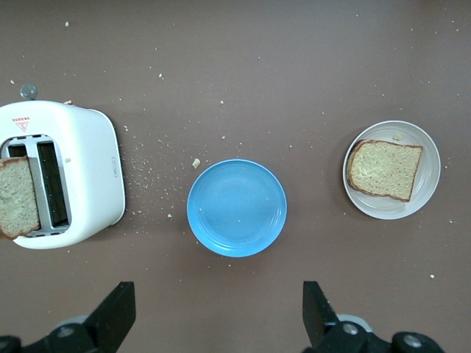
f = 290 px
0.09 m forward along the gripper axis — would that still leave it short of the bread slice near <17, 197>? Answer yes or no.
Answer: Yes.
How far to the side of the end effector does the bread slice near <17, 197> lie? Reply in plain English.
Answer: About 0.294 m to the left, I think.
